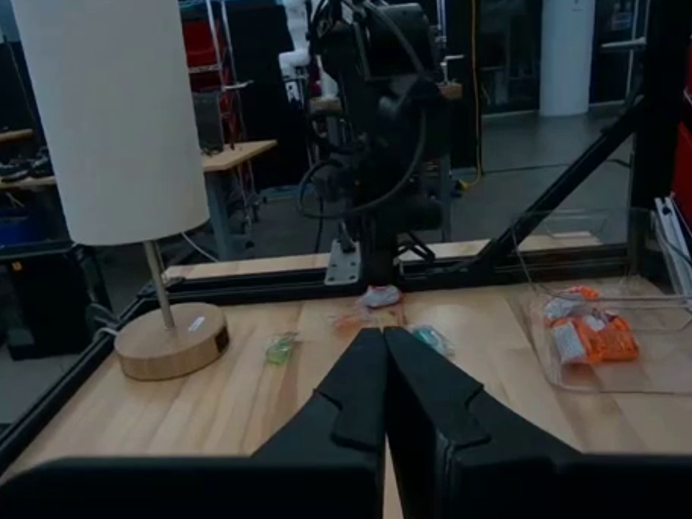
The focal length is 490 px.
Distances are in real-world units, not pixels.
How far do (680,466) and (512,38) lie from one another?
5.387 metres

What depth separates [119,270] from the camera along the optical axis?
3.037 metres

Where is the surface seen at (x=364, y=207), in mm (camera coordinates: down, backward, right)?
(-57, -545, 20)

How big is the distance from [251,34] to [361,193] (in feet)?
10.888

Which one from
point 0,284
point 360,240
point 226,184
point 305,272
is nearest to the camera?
point 360,240

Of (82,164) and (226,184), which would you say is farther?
(226,184)

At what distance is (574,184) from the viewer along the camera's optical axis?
64.8cm

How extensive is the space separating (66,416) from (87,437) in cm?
5.6

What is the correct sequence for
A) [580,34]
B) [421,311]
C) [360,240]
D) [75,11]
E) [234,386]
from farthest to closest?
[580,34]
[360,240]
[421,311]
[234,386]
[75,11]

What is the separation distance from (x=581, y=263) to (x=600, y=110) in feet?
16.753

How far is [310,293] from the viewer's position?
72.2 centimetres

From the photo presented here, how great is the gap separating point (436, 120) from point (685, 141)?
1330 millimetres

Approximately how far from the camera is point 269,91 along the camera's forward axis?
354.6 cm

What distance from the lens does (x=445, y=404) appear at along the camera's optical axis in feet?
0.230

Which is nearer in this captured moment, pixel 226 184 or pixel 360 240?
pixel 360 240

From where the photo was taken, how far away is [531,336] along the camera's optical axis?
1.863ft

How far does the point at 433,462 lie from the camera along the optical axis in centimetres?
6.7

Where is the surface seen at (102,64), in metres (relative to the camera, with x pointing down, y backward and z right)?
(-0.183, -0.452, -0.228)

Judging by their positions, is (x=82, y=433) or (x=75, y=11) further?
(x=82, y=433)

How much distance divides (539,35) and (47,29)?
5.101 m

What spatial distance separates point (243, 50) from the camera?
137.00 inches

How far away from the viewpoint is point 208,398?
0.522 meters

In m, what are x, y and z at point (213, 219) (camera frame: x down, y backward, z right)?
(-0.243, -2.957, -0.806)
